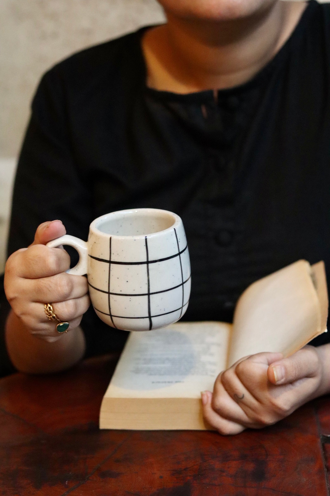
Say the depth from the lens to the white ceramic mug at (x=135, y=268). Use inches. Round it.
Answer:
I'd say 24 in.
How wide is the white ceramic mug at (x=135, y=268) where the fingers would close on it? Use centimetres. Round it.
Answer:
That'd be about 9 cm.
